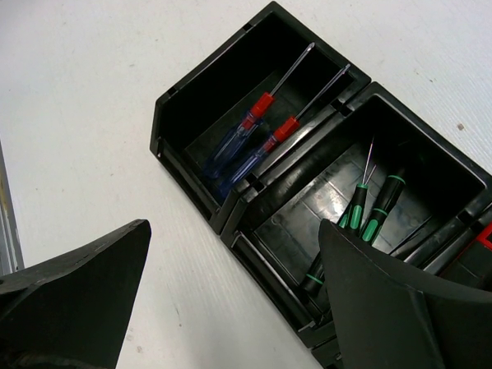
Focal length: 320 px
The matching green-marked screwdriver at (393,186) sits 19.2 centimetres from the gripper's fingertips.
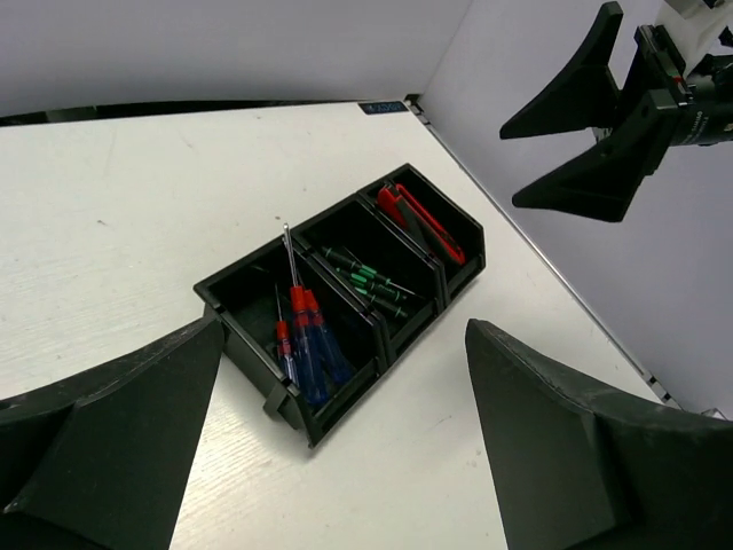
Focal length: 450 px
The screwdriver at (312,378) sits 31.9 centimetres from the gripper's fingertips.
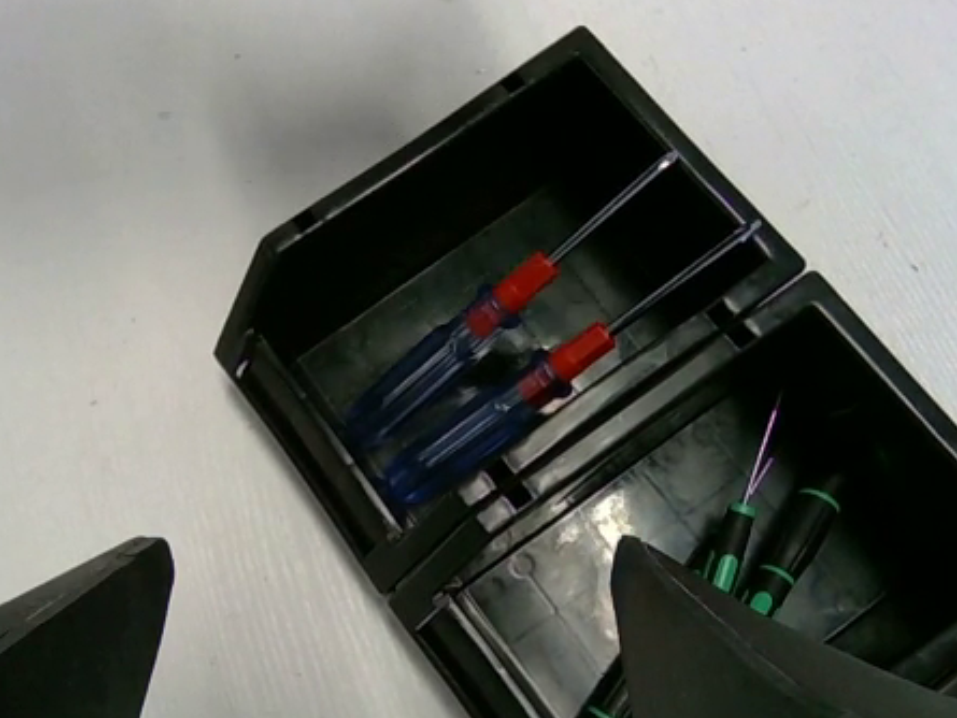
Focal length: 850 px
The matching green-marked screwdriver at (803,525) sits 21.8 centimetres from the gripper's fingertips.
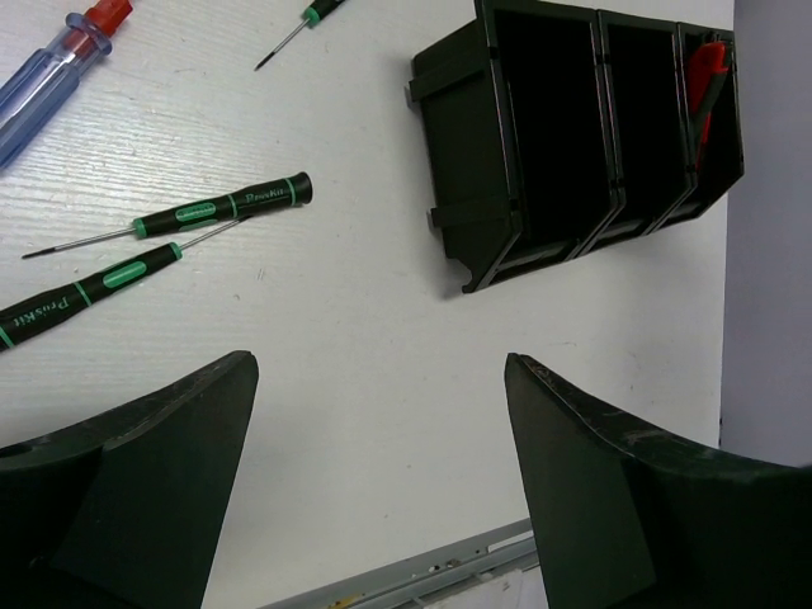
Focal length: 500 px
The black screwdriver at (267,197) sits 16.7 centimetres from the gripper's fingertips.
